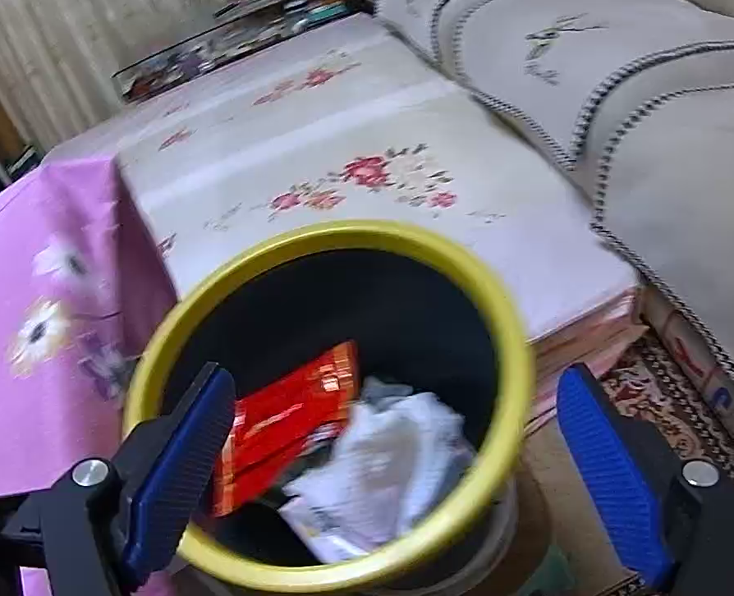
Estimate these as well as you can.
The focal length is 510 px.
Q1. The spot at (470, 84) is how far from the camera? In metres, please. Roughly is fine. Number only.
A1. 1.20

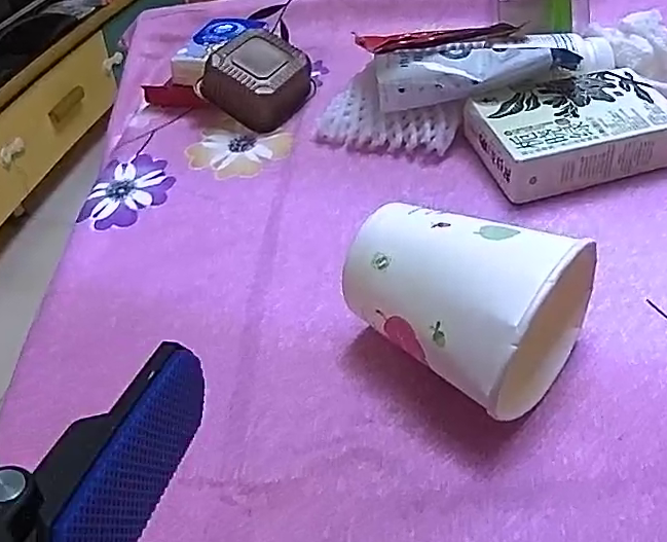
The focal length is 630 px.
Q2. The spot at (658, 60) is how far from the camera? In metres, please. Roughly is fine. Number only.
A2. 0.39

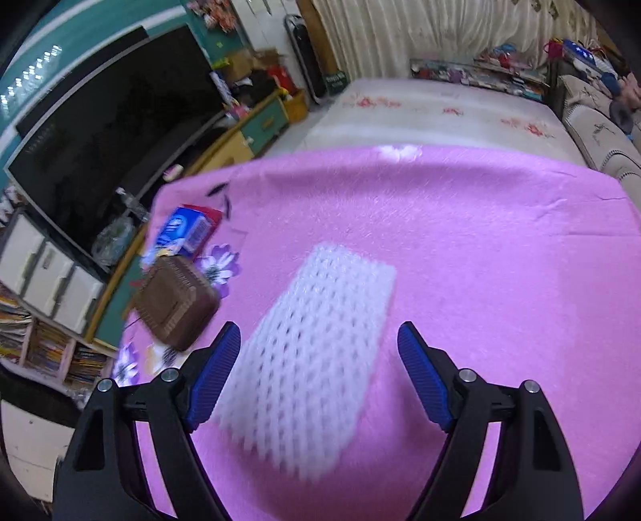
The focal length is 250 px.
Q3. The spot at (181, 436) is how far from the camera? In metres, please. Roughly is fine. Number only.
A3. 0.05

